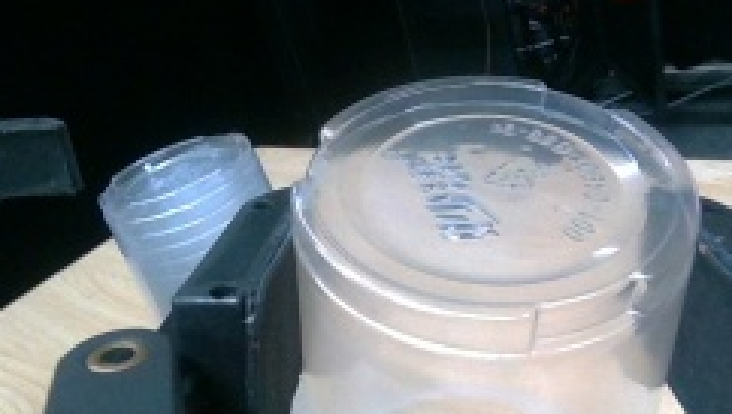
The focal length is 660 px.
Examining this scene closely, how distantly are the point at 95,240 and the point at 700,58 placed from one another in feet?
5.96

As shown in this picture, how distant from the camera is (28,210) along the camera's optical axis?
3.822 feet

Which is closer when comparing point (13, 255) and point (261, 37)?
point (13, 255)

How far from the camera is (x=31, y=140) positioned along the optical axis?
0.703 feet

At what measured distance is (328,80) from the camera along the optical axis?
166.8cm

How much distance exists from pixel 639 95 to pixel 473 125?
2.12 metres

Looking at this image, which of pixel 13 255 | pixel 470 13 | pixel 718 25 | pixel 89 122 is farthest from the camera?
pixel 718 25

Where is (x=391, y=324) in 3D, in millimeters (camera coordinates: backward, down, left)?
(-64, 12, -3)

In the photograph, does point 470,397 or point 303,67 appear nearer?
point 470,397

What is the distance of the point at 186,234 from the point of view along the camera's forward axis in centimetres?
19.9

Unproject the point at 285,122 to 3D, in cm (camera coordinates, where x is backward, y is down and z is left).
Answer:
(-165.6, -21.1, 19.6)

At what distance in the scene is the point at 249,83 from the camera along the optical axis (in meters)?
1.55

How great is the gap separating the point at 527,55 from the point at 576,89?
30.2 centimetres

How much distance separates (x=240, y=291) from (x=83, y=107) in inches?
50.72

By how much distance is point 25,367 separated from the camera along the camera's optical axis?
50.0 cm

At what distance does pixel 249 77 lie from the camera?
1553 mm

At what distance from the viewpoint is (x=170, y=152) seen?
217mm

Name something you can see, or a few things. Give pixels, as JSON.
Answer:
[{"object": "single clear cup", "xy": [494, 300]}]
